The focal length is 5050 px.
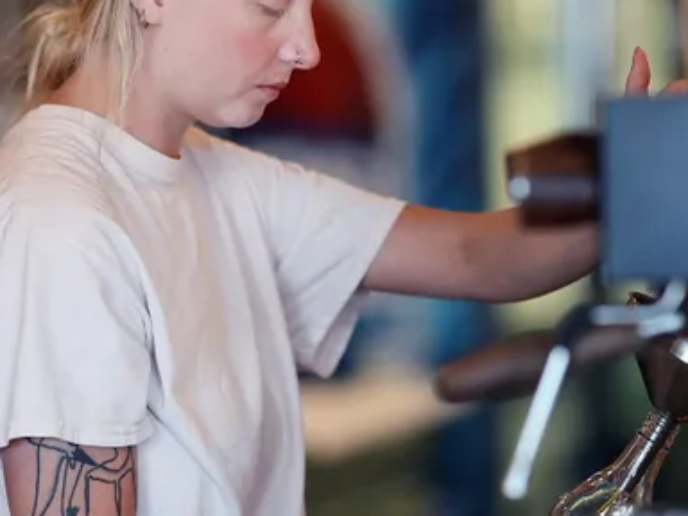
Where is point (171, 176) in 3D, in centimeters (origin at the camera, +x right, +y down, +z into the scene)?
(-15, -7, 439)

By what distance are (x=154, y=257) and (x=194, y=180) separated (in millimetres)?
323

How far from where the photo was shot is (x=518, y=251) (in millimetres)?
4807

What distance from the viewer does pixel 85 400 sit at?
156 inches

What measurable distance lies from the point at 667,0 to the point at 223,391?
12765mm

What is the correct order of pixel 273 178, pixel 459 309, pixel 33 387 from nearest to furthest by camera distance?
1. pixel 33 387
2. pixel 273 178
3. pixel 459 309

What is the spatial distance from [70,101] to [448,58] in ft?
21.3

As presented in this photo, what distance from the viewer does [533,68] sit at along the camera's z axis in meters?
13.6

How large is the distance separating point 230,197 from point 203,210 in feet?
0.51

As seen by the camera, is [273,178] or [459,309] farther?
[459,309]

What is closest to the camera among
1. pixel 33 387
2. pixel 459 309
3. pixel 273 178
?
pixel 33 387

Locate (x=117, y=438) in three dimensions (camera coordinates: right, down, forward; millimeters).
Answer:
(-178, 142, 3984)

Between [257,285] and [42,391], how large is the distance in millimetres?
645

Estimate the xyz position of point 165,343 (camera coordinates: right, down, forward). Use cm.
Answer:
(-15, 7, 417)

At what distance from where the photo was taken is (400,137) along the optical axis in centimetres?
1080

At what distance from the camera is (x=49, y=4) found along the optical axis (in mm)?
4737

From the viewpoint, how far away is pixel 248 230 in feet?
15.2

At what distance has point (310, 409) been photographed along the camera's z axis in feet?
32.4

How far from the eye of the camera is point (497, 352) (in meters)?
3.86

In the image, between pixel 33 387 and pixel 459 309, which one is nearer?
pixel 33 387

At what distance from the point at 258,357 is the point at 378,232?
16.2 inches

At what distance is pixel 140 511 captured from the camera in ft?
13.7
